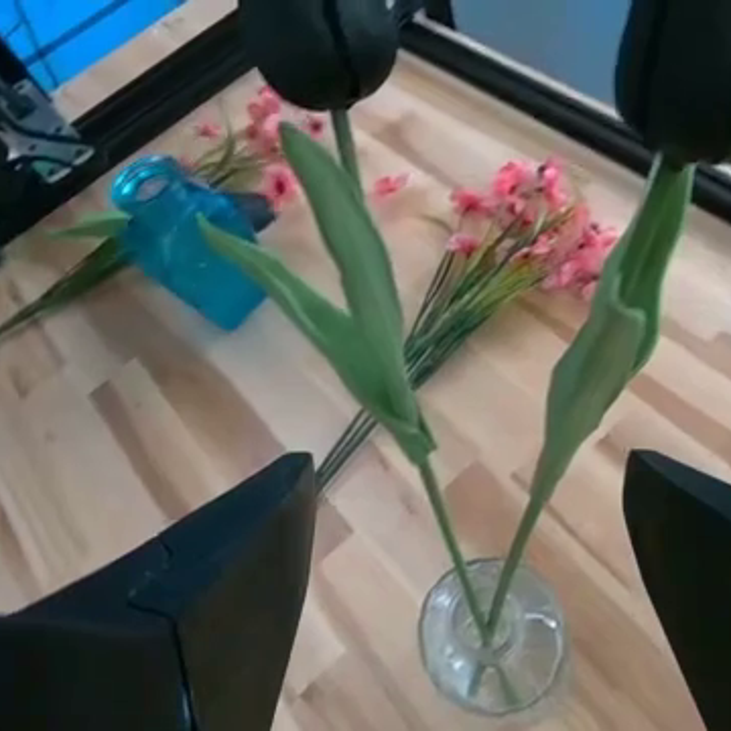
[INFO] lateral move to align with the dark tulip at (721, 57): Right by 3.4 cm
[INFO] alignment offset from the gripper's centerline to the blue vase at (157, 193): Left by 17.0 cm, up by 1.4 cm
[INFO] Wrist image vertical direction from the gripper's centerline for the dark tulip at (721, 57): Up
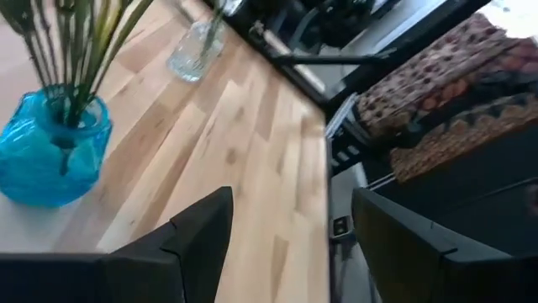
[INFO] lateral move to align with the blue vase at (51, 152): Left by 17.5 cm
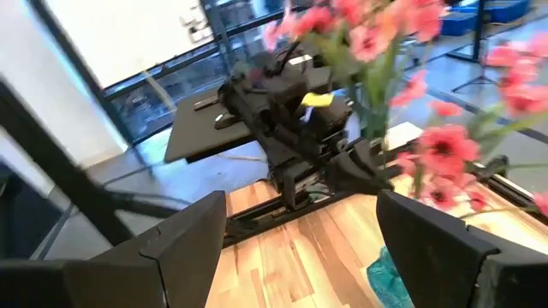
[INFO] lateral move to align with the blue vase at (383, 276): Right by 13.1 cm
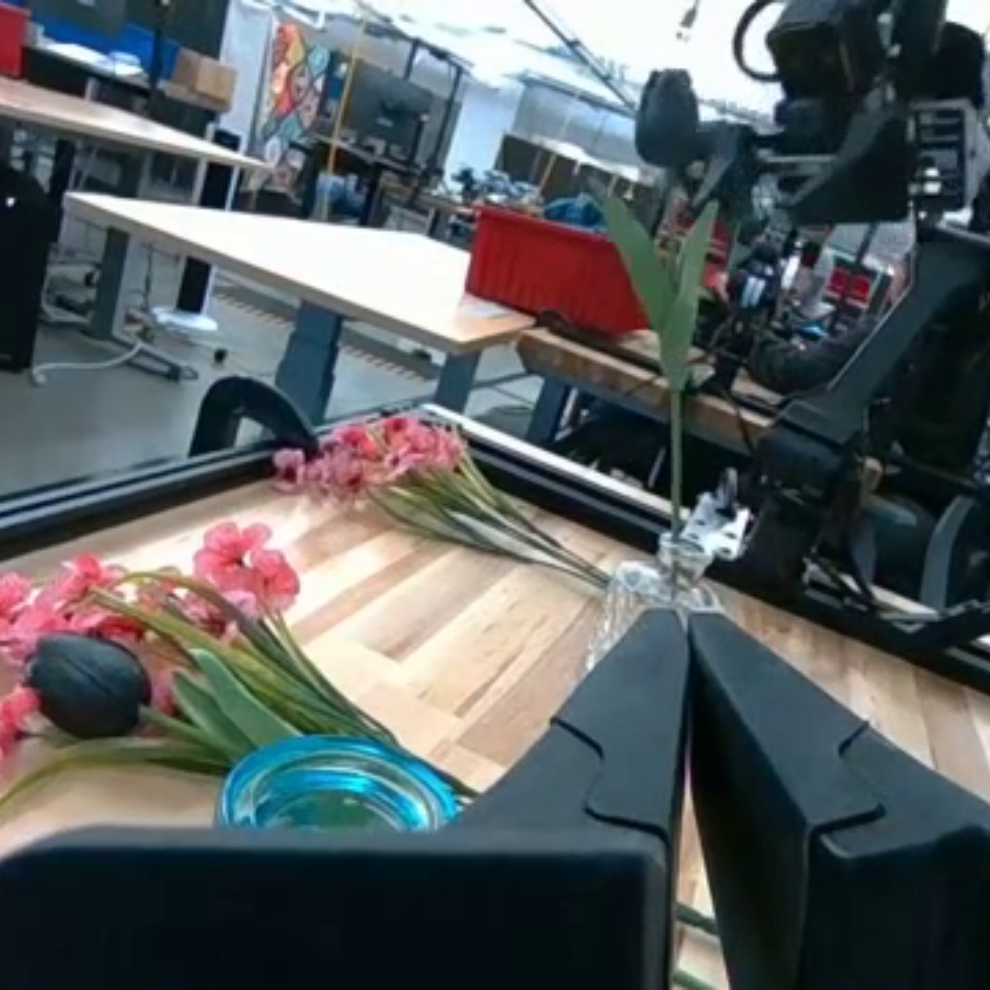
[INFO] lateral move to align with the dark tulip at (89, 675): Left by 21.2 cm
